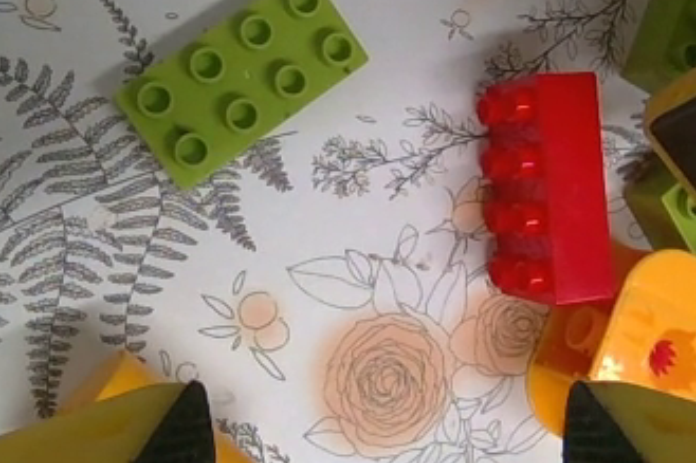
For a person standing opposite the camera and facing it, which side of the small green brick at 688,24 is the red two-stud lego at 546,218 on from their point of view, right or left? right
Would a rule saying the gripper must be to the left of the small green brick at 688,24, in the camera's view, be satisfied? yes
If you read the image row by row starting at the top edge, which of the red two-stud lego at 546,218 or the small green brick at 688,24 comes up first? the small green brick
